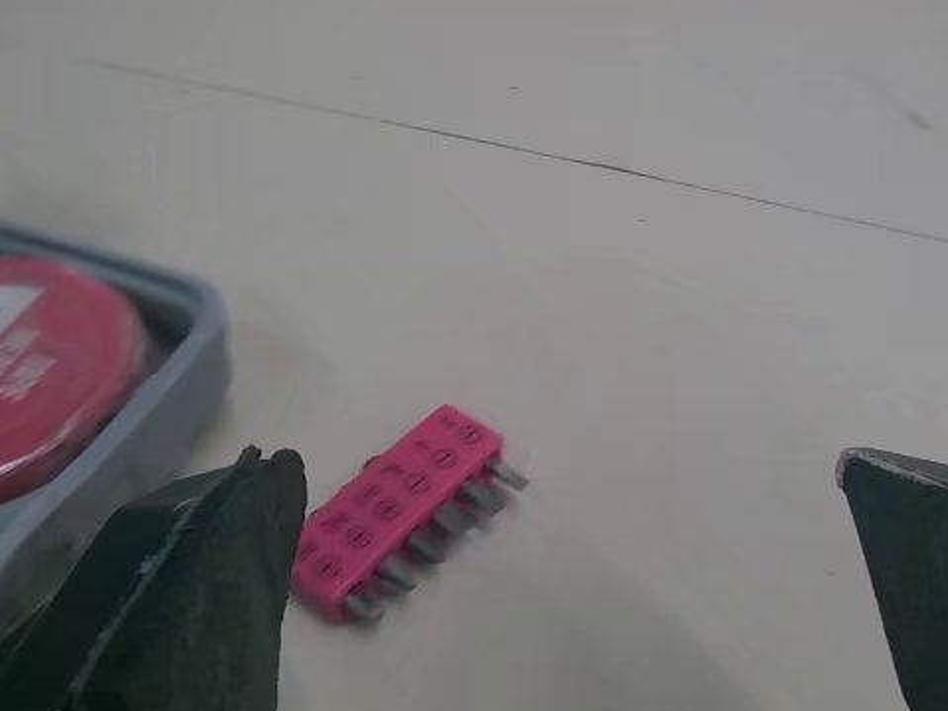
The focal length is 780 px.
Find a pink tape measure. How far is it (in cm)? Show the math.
Pixel: (430, 488)
Edge pixels: (306, 601), (494, 432)
Size in the image = sqrt((494 - 306)**2 + (601 - 432)**2) = 253 px
Physical size ~ 4.8 cm
Distance from the camera = focal length * physical size / size in the image = 780 * 4.8 / 253 = 14.8 cm
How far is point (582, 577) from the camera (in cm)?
14.6
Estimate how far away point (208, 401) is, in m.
0.149
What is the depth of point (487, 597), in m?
0.143
